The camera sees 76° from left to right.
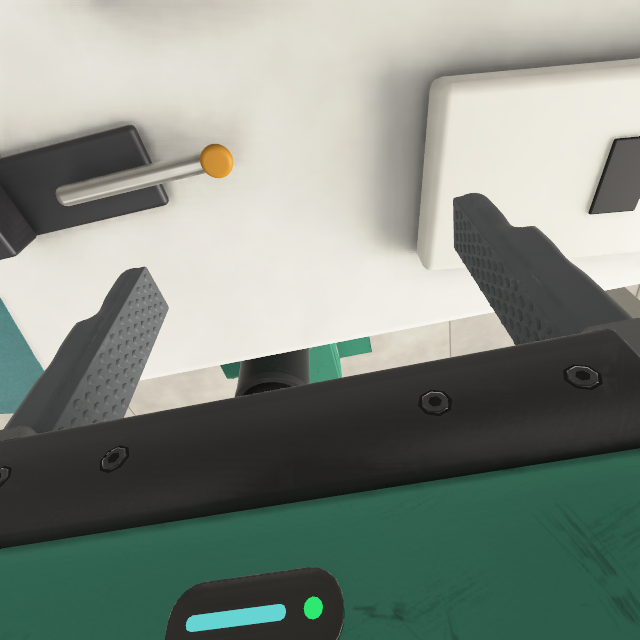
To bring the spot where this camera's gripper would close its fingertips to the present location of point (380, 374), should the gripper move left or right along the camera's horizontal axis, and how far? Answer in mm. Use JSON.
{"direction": "right", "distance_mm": 17}

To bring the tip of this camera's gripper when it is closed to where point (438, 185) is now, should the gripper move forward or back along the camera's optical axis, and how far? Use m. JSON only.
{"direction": "forward", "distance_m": 0.146}

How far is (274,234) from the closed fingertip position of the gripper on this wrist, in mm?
208

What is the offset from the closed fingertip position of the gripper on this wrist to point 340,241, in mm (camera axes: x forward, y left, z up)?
(207, -25, 45)

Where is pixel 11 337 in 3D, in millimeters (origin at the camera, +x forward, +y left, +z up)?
(404, 304, -17)

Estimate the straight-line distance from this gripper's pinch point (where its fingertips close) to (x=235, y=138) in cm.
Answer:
19.5

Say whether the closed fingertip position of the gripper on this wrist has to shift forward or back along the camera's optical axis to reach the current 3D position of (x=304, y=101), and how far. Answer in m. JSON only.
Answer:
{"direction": "forward", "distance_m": 0.138}

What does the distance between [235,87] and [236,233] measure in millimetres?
110

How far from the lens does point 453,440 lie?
5.5cm

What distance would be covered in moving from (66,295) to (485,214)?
15.03 inches

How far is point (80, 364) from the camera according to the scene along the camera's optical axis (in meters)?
0.11

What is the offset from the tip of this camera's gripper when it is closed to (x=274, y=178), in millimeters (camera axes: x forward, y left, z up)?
(170, 28, 87)

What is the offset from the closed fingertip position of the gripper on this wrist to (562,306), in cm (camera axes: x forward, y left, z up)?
(-6.4, -5.9, -2.1)

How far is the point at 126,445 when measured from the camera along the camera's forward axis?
6.6cm

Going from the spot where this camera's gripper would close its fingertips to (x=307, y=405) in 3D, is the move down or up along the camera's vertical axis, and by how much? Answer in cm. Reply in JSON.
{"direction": "down", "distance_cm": 3.7}

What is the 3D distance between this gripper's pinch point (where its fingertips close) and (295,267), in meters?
0.22

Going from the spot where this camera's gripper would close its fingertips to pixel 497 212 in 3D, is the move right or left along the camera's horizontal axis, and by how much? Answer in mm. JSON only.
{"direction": "right", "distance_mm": 61}

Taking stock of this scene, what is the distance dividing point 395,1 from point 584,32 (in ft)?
0.42

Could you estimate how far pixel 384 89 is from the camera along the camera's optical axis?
0.939 ft

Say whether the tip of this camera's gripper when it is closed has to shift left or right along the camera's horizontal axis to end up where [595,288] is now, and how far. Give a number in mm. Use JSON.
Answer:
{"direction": "right", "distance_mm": 67}
